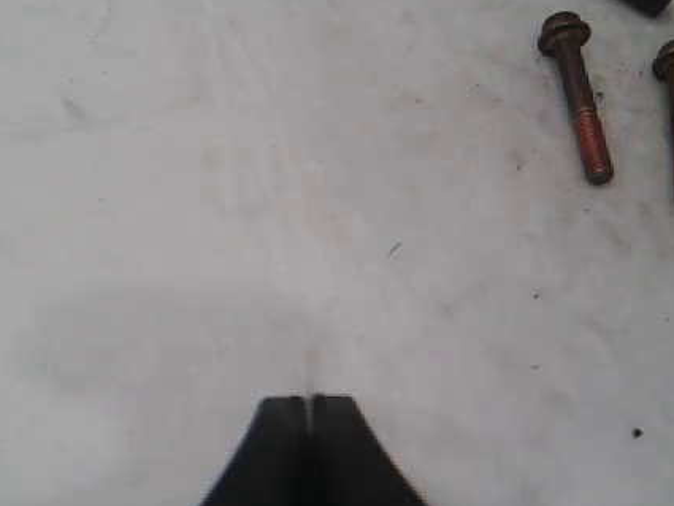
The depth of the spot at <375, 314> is 24.6 cm.
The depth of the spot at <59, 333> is 22.3 cm.
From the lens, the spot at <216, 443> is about 21.6 cm away.
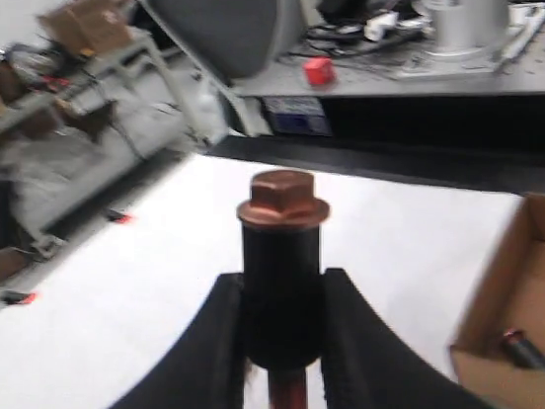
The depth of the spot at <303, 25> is 108.6 cm.
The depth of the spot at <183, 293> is 54.6 cm.
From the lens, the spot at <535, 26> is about 56.6 cm away.
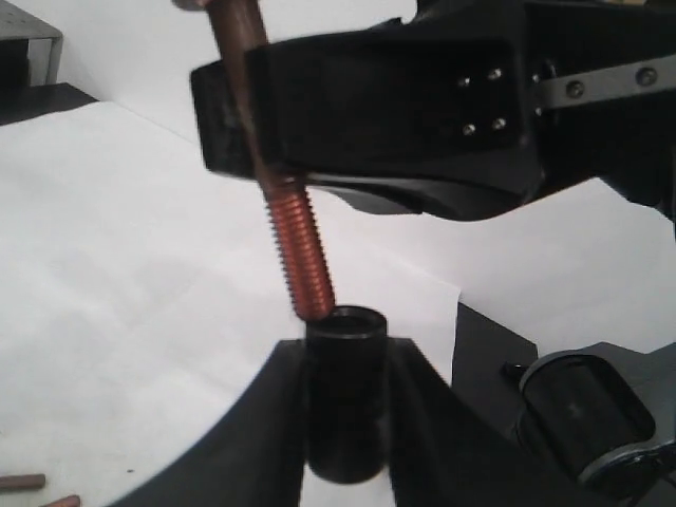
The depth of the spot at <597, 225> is 61.0 cm.
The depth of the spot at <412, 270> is 70.7 cm.
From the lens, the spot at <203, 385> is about 42.7 cm away.
